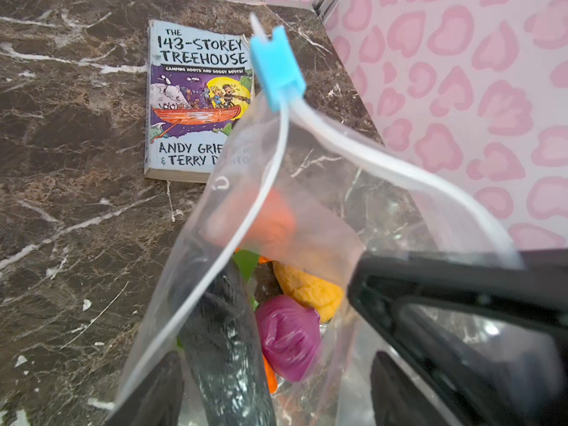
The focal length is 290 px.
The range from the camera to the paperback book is 34.9 centimetres.
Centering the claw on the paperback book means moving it 9.2 centimetres to the left and 4.2 centimetres up.
